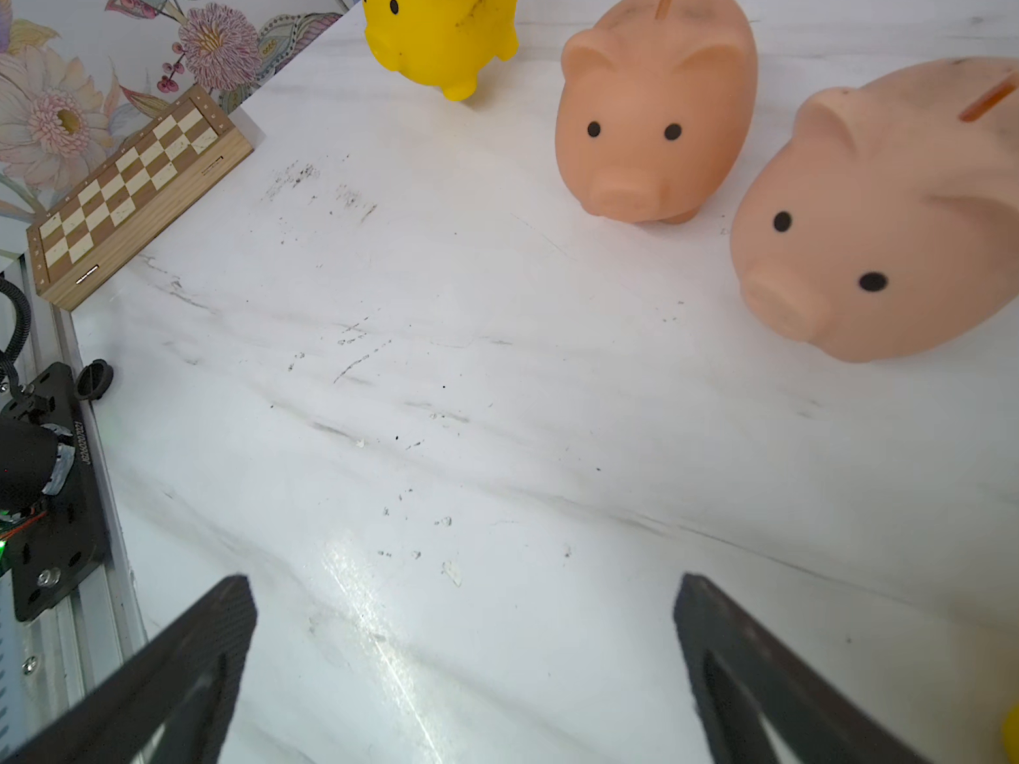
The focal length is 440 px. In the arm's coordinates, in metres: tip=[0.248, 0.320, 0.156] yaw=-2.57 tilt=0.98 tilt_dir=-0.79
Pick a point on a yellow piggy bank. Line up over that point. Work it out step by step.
Yellow piggy bank: pixel (437, 25)
Where the gripper would land: (544, 607)
Error right in the image ≈ -0.033 m
Error up in the image ≈ 0.311 m
Image right, in the arm's axes = (cos(yaw), sin(yaw)) = (cos(-2.57), sin(-2.57)) = (-0.841, -0.541)
Image up, in the arm's axes = (-sin(yaw), cos(yaw)) = (0.541, -0.841)
Move = error right × image right + error up × image up = -0.033 × (-0.841, -0.541) + 0.311 × (0.541, -0.841) = (0.196, -0.244) m
Goal = tip + move = (0.248, 0.320) + (0.196, -0.244) = (0.444, 0.076) m
Distance to move = √(0.196² + (-0.244)²) = 0.313 m
Lined up before the move (within 0.02 m)? 0.313 ≥ 0.02, so no
